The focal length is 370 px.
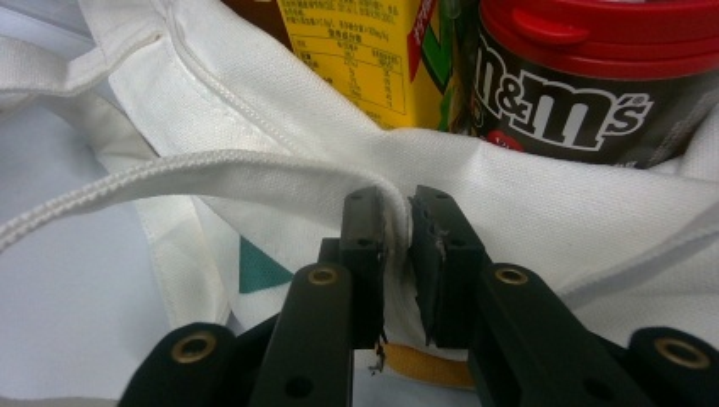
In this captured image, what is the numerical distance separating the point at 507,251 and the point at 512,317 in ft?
0.125

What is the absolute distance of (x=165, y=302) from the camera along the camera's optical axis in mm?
134

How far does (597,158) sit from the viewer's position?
3.84 inches

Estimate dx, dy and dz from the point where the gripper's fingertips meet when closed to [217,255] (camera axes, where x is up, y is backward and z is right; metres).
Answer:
(-0.010, -0.021, -0.060)

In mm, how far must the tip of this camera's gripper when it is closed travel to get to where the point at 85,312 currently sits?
119

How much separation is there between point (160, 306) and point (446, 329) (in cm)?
10.8

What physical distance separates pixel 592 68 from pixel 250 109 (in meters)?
0.080

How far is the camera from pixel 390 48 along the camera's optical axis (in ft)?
0.297

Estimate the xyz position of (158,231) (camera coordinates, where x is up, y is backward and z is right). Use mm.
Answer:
(-11, -151, -82)

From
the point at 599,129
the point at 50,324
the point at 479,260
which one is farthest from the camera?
the point at 50,324

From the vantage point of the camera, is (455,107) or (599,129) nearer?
(599,129)

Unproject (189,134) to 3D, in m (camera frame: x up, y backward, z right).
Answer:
(0.019, -0.101, -0.046)

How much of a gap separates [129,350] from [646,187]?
6.51 inches

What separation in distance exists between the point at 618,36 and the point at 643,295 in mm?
58

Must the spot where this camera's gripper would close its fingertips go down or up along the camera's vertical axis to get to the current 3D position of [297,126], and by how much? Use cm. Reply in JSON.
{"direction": "up", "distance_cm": 3.1}

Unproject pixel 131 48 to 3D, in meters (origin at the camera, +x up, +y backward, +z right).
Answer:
(0.055, -0.128, -0.079)

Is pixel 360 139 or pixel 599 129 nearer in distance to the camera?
pixel 599 129

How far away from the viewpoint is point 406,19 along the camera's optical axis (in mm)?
83

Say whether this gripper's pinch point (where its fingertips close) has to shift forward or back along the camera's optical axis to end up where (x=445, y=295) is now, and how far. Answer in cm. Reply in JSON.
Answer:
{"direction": "back", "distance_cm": 4.0}

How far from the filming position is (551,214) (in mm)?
89

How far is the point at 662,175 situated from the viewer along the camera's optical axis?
9.4cm

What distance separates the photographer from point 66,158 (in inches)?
7.60

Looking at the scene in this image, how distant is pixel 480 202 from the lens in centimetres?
9.5

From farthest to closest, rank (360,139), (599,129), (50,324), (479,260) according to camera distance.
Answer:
(50,324) → (360,139) → (599,129) → (479,260)

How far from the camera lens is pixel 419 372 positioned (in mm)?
95

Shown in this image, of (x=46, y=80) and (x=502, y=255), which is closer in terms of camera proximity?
(x=502, y=255)
